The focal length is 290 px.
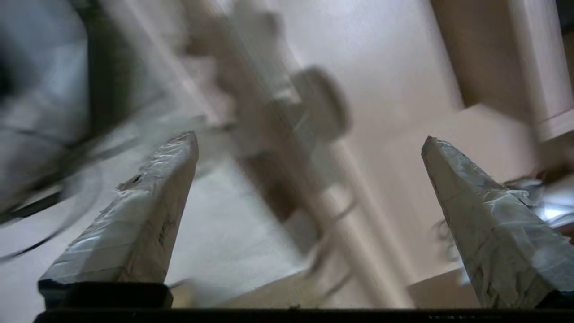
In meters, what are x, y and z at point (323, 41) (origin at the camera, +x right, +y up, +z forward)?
(0.040, 0.137, 0.329)

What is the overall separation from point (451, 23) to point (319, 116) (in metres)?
0.18

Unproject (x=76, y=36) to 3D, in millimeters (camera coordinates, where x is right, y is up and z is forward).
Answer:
(-259, 154, 355)

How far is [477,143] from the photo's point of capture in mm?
378

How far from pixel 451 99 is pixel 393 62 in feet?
0.30

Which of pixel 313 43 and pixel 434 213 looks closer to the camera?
pixel 313 43

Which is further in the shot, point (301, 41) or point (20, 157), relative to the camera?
point (20, 157)

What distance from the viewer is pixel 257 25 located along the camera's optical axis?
0.32 meters

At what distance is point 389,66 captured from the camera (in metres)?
0.34

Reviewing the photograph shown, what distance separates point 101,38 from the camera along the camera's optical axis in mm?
390

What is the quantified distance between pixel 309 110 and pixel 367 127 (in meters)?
0.08

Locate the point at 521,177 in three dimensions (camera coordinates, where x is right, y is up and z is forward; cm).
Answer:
(31.9, -2.1, 39.2)

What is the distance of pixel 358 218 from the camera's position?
42.4 centimetres

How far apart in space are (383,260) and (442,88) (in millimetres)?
270

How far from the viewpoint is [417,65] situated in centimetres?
34.0

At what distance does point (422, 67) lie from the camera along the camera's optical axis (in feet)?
1.12

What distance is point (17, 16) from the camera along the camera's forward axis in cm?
34.1

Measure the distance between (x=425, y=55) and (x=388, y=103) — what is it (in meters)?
0.07

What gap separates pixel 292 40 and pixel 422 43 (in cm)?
15.0

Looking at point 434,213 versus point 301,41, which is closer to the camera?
point 301,41

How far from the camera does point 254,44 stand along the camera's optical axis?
0.33m
